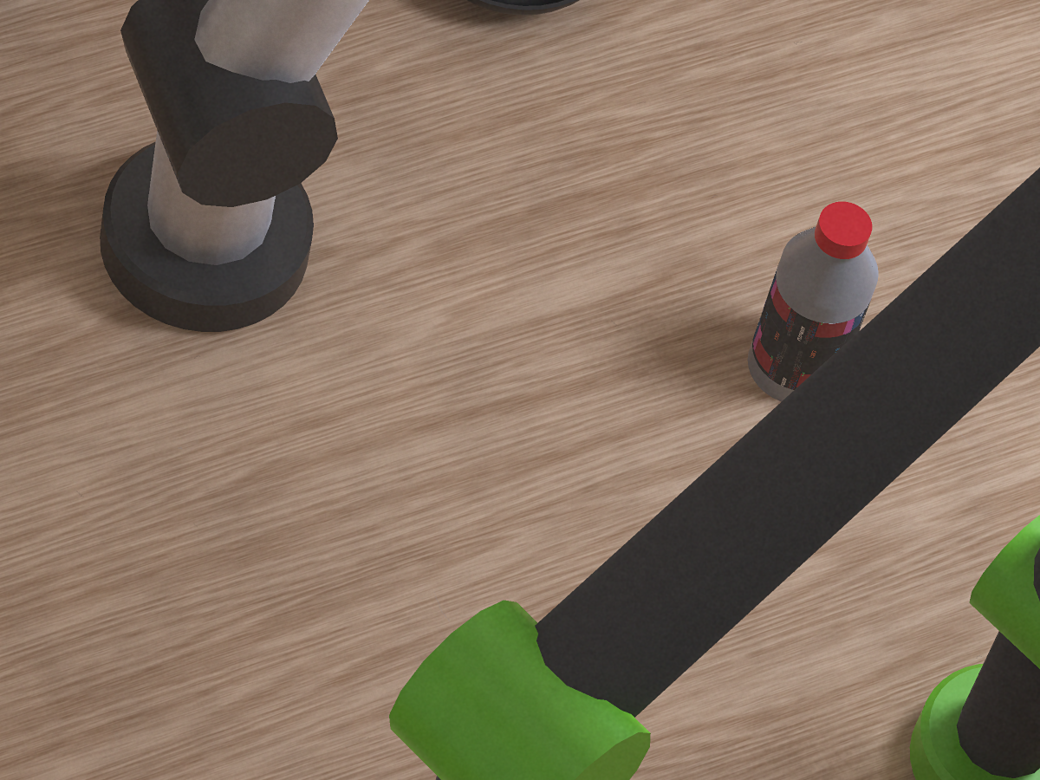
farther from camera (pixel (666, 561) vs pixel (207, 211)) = pixel (207, 211)
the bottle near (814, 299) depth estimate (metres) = 2.5
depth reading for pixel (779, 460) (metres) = 1.7
